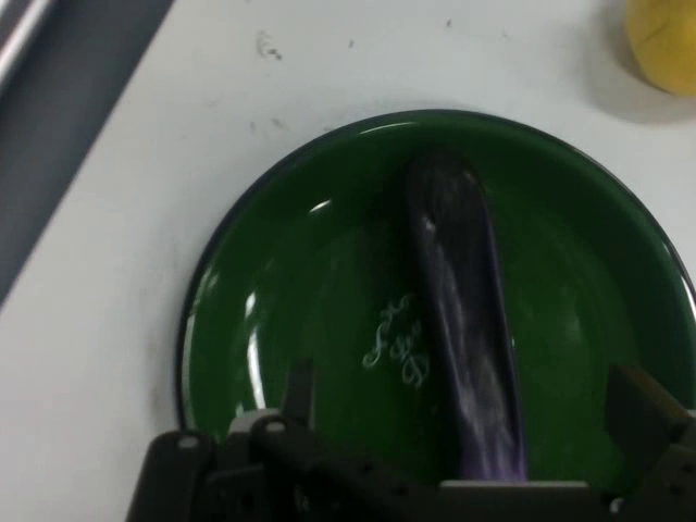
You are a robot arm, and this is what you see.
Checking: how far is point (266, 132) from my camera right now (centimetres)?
around 34.0 cm
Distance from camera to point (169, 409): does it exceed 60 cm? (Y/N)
N
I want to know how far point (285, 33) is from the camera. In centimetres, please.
around 35.4 cm
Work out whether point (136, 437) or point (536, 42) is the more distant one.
point (536, 42)
